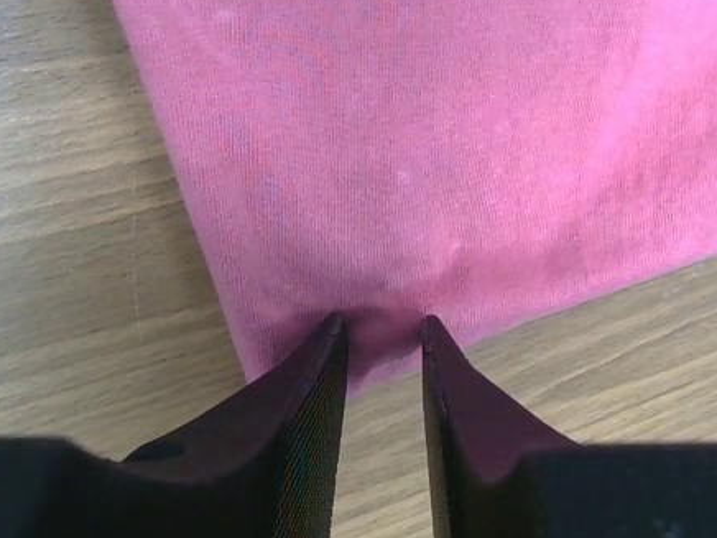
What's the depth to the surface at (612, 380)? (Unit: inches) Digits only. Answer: 7.8
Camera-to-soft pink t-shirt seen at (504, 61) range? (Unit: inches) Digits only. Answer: 5.4
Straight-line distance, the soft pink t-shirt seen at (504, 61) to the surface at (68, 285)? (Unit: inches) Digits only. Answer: 4.0
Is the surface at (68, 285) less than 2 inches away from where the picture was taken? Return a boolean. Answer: False
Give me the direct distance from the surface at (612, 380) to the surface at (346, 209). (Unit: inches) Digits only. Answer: 4.5
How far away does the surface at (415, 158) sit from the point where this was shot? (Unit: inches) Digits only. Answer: 5.5
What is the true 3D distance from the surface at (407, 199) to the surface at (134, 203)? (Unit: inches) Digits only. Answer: 2.2
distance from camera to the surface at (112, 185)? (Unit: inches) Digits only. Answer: 5.0
